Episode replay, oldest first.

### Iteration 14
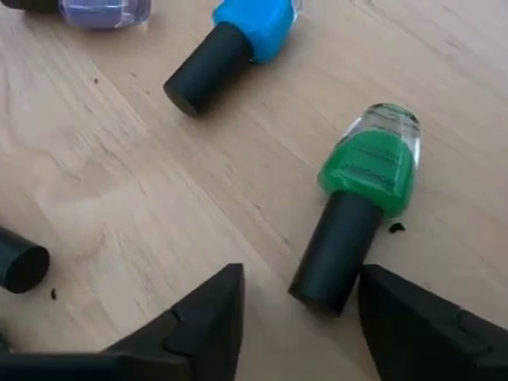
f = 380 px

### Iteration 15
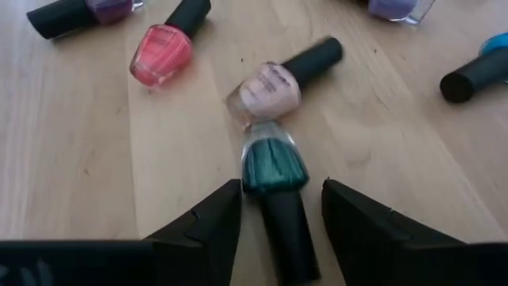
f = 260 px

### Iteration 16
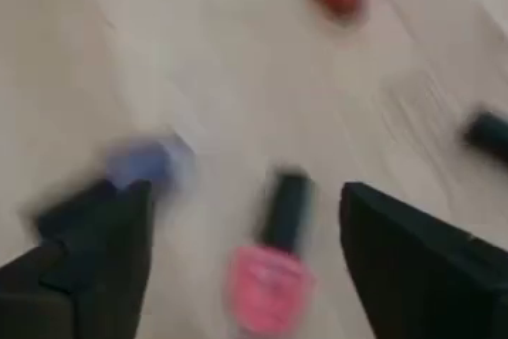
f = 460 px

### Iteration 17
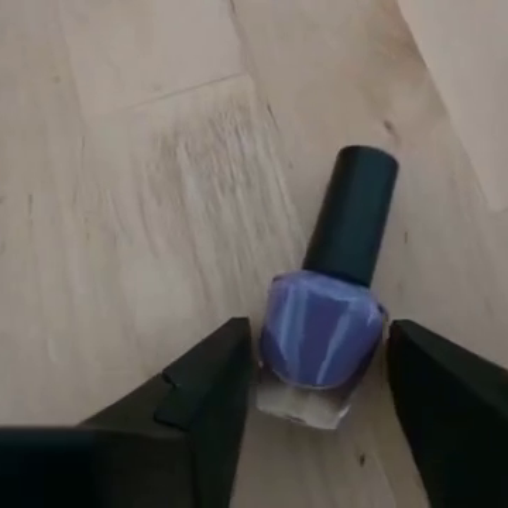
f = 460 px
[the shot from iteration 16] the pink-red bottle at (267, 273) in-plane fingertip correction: 0.4 inches to the right / 1.8 inches down
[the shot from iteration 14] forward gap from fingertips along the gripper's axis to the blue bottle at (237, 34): 1.3 inches
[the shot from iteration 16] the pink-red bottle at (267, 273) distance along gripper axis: 1.1 inches
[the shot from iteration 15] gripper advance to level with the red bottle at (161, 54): 0.4 inches
